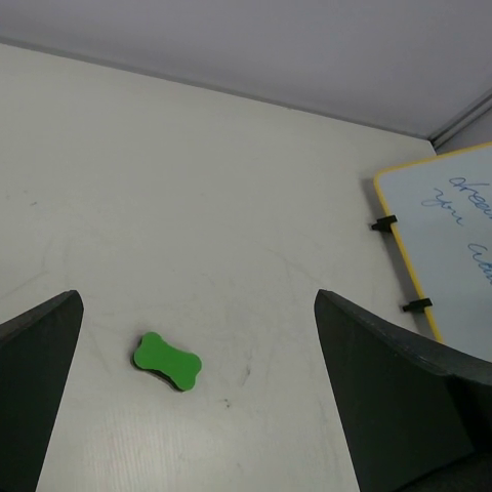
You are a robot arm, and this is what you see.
<question>How far are the tips of the gripper jaws from the eraser in inches?</question>
<answer>~11.5 inches</answer>
